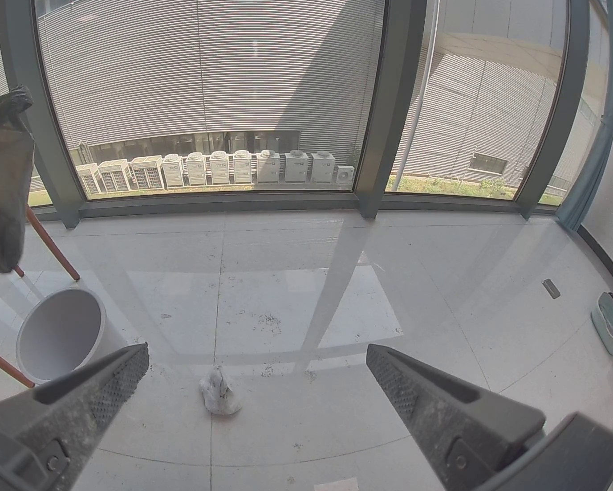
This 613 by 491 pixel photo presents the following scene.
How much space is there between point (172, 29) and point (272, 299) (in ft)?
3.377

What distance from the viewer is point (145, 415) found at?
1.291 ft

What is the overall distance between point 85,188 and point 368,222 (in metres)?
1.436

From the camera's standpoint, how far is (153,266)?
2.362 ft

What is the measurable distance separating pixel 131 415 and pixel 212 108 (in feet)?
3.460

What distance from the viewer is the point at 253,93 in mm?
782

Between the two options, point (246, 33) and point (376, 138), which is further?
point (376, 138)

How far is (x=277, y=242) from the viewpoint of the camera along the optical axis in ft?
2.989

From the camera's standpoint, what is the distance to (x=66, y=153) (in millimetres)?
657

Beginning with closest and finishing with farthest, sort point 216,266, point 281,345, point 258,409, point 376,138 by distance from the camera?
1. point 258,409
2. point 281,345
3. point 216,266
4. point 376,138

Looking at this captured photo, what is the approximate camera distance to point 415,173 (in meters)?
1.175

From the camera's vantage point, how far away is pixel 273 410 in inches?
18.99

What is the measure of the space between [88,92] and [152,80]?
30.4 cm

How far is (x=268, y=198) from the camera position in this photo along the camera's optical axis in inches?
40.74

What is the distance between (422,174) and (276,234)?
0.860 m

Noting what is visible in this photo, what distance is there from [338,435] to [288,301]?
1.314ft

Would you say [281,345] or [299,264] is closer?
[281,345]

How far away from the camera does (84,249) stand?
2.296 ft

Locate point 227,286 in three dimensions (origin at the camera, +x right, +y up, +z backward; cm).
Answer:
(-25.4, -13.7, -72.0)

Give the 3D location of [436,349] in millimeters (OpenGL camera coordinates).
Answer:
(415, -318, -659)

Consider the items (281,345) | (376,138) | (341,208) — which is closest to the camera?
(281,345)

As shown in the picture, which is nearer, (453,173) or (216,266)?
(216,266)

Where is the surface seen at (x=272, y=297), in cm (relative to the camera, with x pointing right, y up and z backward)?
(-10.4, -16.6, -72.1)
